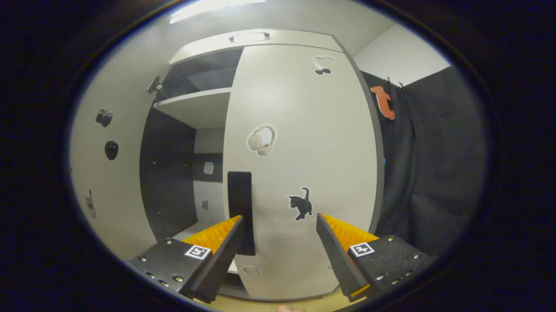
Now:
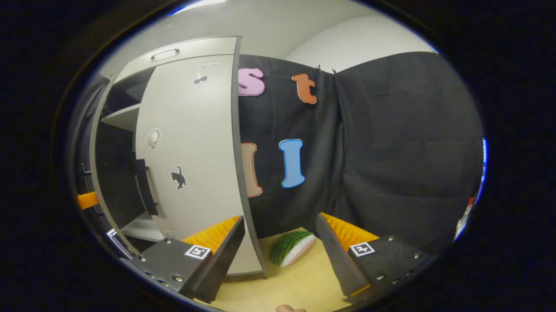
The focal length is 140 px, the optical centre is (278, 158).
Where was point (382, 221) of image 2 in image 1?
[437, 245]
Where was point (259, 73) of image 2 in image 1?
hidden
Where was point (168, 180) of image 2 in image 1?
[283, 207]
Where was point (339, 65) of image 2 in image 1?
[404, 78]
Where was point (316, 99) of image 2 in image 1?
[394, 114]
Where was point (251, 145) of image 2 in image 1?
hidden
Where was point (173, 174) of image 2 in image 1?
[293, 199]
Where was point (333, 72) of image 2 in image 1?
[401, 85]
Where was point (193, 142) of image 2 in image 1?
[332, 153]
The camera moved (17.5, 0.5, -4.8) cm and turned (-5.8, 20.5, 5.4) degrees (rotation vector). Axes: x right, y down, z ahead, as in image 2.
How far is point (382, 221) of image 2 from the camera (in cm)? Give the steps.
In image 1: (437, 245)
Lens distortion: too large to triangulate
Estimated depth ~ 58.7 cm
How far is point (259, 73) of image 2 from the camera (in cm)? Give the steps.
In image 1: hidden, so can't triangulate
Estimated depth ~ 68.0 cm
